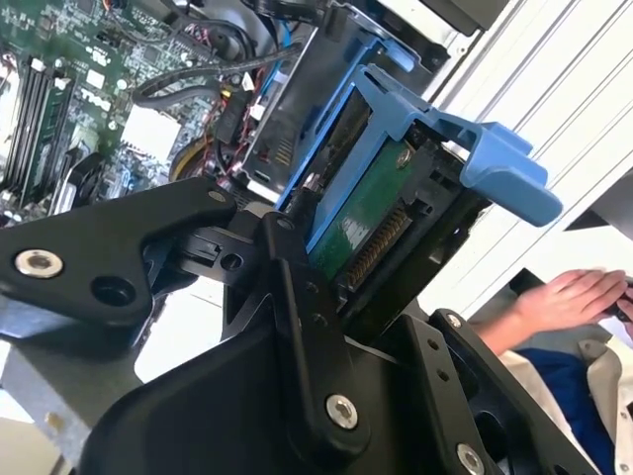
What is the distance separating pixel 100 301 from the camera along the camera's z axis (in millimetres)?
65

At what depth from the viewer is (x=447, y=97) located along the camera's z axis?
372mm

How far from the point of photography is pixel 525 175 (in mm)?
85

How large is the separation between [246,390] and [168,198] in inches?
2.11

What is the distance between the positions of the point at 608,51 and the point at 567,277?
0.356 meters

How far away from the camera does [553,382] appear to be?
2.431 feet

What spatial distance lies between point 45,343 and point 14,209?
17.46 inches

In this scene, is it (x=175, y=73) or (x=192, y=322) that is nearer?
(x=175, y=73)

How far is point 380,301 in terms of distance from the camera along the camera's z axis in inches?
4.20

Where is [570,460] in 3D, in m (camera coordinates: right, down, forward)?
(0.056, 0.049, 0.085)

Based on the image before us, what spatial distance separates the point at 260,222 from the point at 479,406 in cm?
7.8

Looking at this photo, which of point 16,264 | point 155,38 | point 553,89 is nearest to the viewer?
point 16,264

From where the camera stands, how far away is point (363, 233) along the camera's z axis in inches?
4.33

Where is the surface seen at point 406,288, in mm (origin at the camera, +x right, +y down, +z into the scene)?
(25, 14, 105)

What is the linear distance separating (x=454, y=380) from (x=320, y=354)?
3.7cm

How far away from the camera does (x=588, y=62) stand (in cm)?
35.1

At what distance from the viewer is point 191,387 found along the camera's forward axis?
64mm

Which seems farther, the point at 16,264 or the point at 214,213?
the point at 214,213

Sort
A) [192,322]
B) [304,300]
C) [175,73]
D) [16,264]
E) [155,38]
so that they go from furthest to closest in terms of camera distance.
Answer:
[155,38], [192,322], [175,73], [304,300], [16,264]

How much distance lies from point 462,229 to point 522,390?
4.6 cm

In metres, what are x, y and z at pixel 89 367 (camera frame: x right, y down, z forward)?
(-0.038, 0.022, 0.065)

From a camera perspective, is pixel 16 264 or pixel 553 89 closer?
pixel 16 264

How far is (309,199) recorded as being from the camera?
151 millimetres
